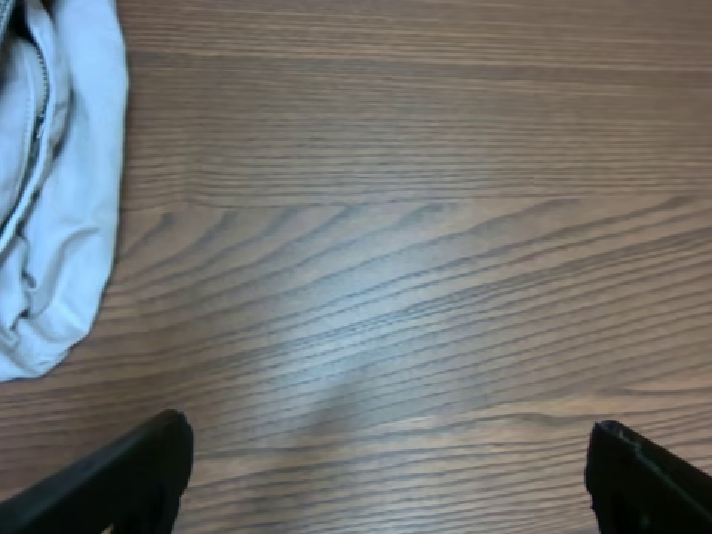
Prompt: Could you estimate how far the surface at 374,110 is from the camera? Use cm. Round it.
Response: Depth: 29 centimeters.

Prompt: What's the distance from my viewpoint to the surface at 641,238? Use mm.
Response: The depth is 302 millimeters.

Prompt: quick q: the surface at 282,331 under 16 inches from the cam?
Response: yep

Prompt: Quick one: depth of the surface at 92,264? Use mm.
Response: 225 millimeters, roughly.

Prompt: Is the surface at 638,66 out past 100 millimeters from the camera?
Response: yep

